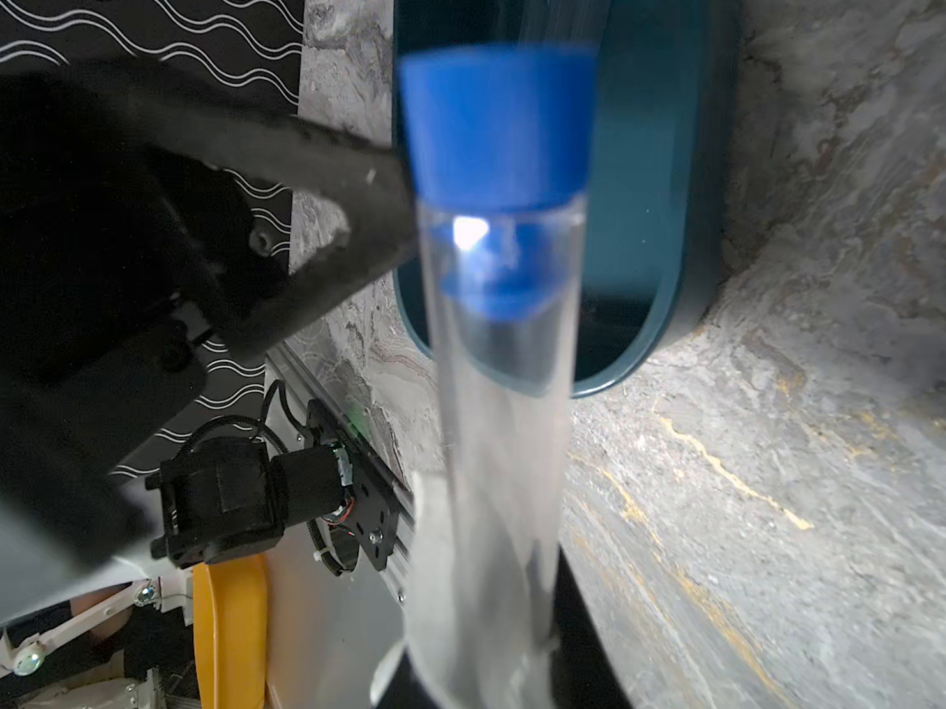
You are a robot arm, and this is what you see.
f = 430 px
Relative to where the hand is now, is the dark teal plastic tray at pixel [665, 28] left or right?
Right
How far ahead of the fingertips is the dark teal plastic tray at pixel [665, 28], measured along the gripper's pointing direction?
About 6.2in
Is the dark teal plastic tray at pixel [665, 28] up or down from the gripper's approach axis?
Up
